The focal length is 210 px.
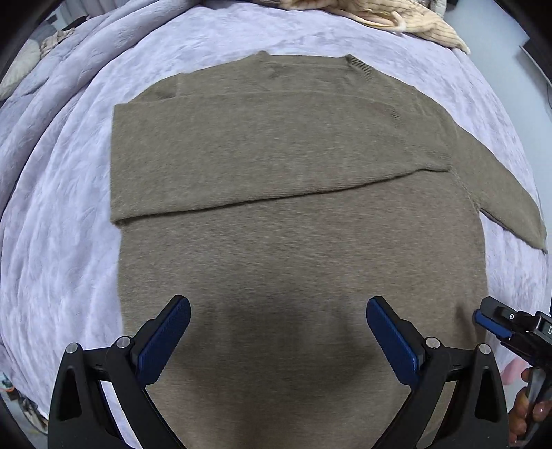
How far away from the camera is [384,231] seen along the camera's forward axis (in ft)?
0.569

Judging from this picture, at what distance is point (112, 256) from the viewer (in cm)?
16.1

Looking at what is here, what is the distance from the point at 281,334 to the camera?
15.1 centimetres

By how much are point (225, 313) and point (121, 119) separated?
248mm

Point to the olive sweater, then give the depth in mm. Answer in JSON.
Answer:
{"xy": [293, 262], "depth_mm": 164}

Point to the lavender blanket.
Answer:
(51, 214)

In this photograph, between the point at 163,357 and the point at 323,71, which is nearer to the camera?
the point at 163,357

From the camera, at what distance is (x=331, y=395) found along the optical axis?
0.447 feet

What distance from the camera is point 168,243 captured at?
0.161 meters

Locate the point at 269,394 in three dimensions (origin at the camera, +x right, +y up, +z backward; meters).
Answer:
(-0.007, -0.129, -0.137)

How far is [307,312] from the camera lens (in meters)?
0.155

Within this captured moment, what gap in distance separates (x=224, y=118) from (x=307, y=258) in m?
0.158

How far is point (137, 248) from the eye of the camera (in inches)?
6.25

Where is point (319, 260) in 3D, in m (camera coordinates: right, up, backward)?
(0.033, -0.021, -0.165)

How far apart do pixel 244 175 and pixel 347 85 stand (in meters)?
0.179

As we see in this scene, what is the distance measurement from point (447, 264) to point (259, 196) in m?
0.201

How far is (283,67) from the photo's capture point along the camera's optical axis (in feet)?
0.669

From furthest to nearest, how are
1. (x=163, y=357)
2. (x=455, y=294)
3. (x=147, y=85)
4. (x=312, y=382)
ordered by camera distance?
1. (x=147, y=85)
2. (x=455, y=294)
3. (x=312, y=382)
4. (x=163, y=357)

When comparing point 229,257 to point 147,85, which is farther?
point 147,85
